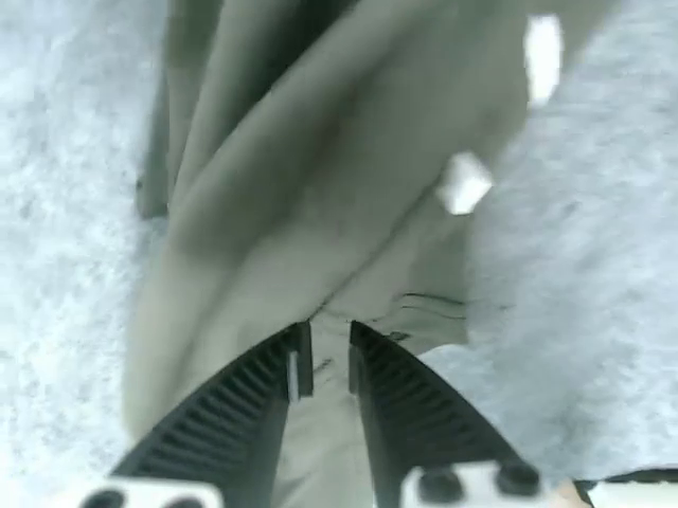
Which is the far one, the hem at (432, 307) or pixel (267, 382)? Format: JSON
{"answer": "hem at (432, 307)"}
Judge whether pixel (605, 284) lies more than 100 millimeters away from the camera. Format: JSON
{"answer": true}
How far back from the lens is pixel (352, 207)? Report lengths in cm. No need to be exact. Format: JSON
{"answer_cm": 17}
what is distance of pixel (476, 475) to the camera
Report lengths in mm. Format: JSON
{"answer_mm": 75}
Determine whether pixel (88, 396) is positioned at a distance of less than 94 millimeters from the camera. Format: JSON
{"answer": false}
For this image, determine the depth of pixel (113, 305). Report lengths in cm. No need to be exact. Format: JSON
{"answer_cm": 21}
